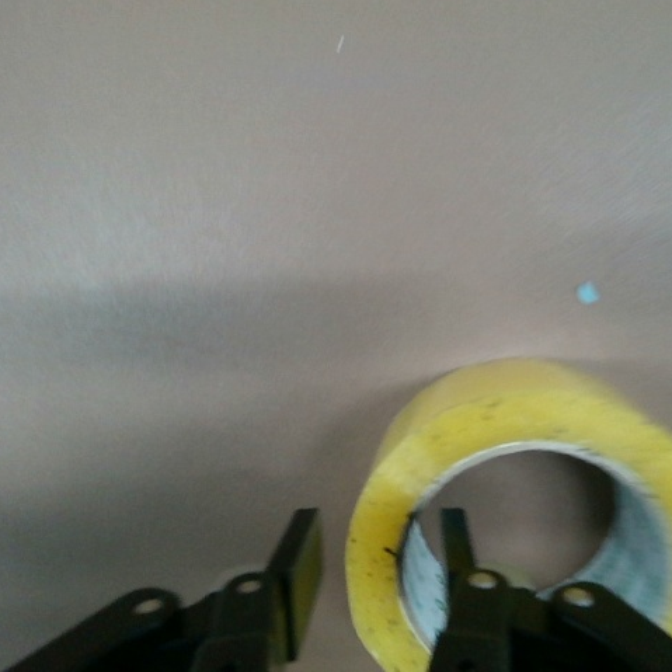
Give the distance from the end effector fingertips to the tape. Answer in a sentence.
From the fingertips, the distance to the tape comes to 8.3 centimeters.
